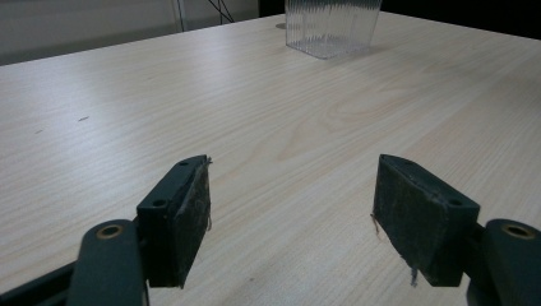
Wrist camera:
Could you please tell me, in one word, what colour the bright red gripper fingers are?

Black

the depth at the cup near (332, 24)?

13.4 inches

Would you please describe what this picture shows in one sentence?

Two dark gripper fingers with worn pads are held open over a pale wood-grain tabletop, with a clear ribbed plastic container standing near the far edge.

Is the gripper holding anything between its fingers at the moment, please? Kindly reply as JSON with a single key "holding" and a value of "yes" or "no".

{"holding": "no"}

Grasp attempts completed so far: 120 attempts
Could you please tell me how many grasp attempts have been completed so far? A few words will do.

120 attempts completed

